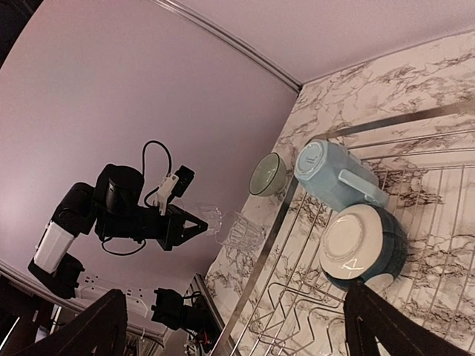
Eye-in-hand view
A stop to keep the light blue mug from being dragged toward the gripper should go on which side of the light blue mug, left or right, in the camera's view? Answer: left
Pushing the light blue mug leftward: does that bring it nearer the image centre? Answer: yes
